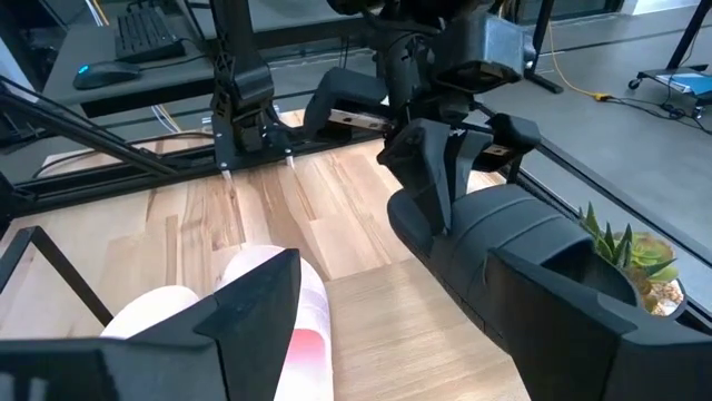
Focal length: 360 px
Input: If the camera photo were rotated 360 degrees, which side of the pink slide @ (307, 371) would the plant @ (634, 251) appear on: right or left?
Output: Right.
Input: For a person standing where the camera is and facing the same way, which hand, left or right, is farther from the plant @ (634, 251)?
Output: Left.
